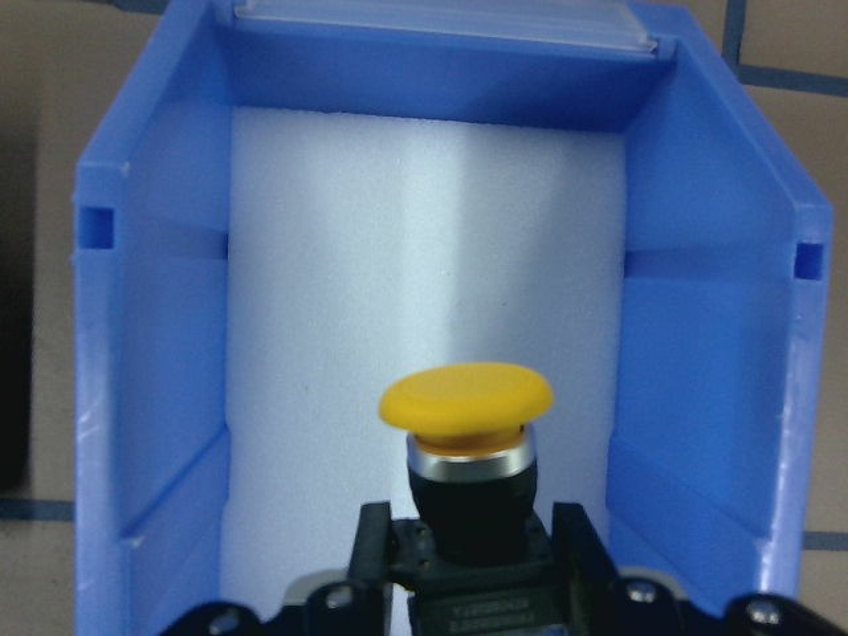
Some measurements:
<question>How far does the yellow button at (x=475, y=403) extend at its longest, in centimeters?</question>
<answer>4.2 centimeters</answer>
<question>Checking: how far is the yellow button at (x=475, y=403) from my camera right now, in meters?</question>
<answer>0.145 meters</answer>
